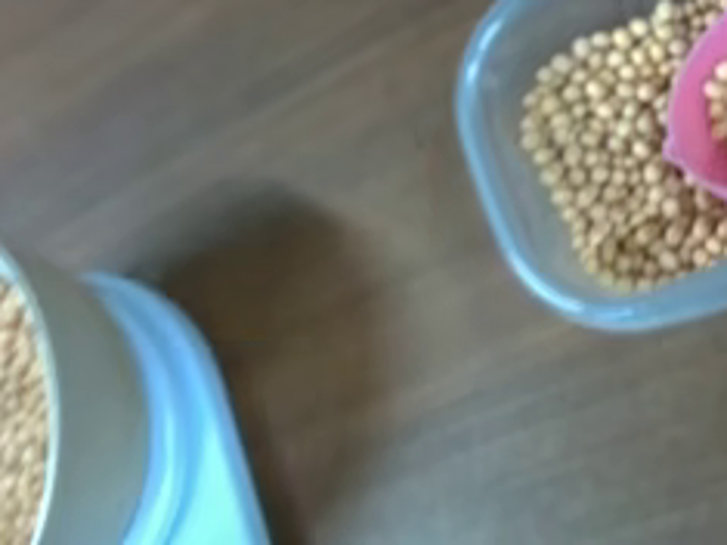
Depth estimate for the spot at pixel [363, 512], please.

Estimated at 40.6 centimetres.

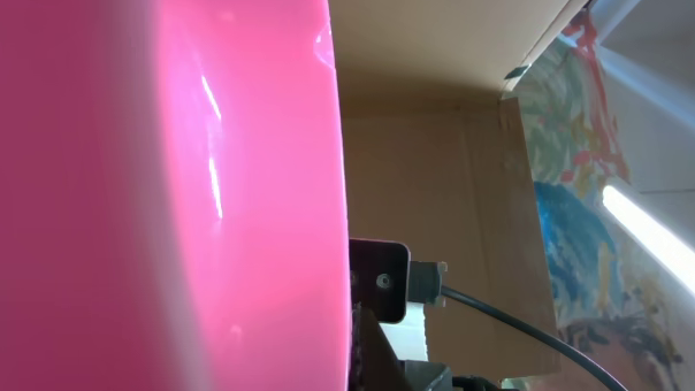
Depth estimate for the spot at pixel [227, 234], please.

Estimated at 6.7 centimetres.

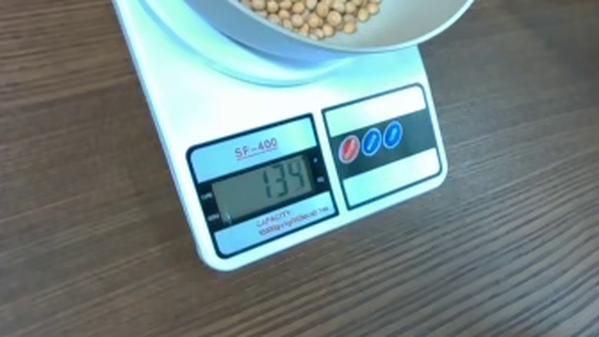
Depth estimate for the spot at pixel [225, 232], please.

Estimated at 28.2 centimetres.

